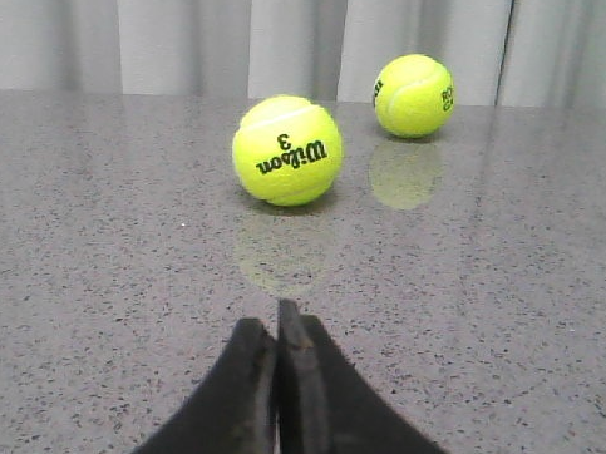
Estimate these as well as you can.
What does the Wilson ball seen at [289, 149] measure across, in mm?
70
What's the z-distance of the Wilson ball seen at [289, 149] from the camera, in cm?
37.1
